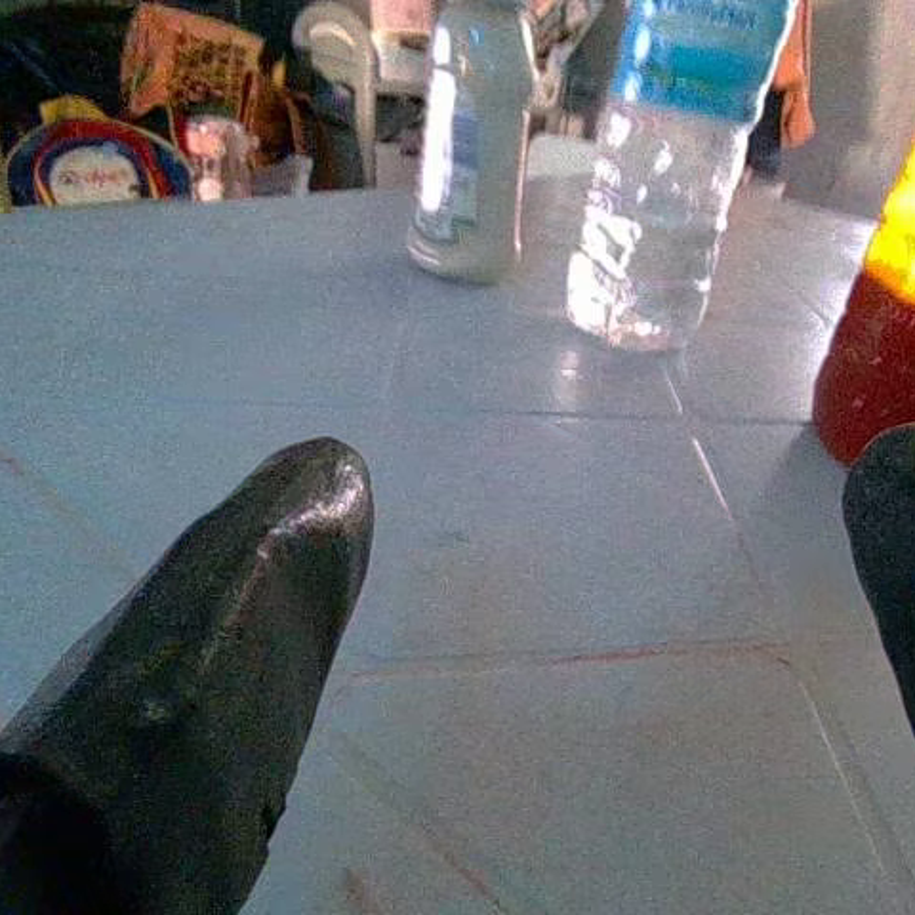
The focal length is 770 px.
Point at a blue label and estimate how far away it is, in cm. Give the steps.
Location: (704, 61)
Endpoints: (623, 34), (776, 63)
Apparent span = sqrt((776 - 623)**2 + (63 - 34)**2) = 156 px
True span ~ 5.6 cm
Depth = focal length * true span / apparent span = 770 * 5.6 / 156 = 27.6 cm
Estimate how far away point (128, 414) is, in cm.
22.4
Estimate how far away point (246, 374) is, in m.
0.255
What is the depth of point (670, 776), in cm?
14.6
